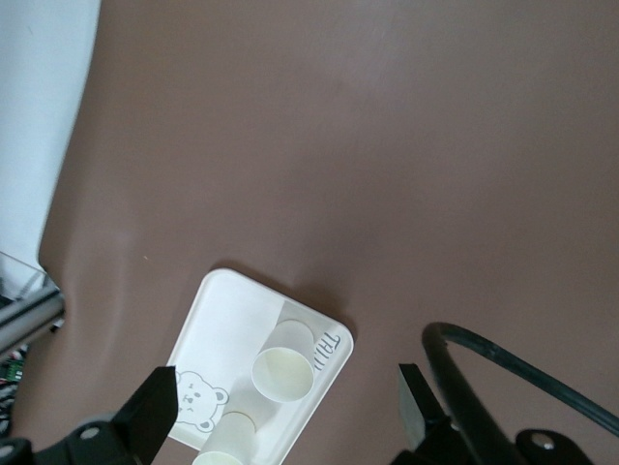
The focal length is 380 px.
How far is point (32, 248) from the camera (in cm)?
52.3
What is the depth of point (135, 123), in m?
0.455
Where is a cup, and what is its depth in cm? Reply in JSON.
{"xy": [282, 370], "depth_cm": 46.5}
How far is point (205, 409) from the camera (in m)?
0.572
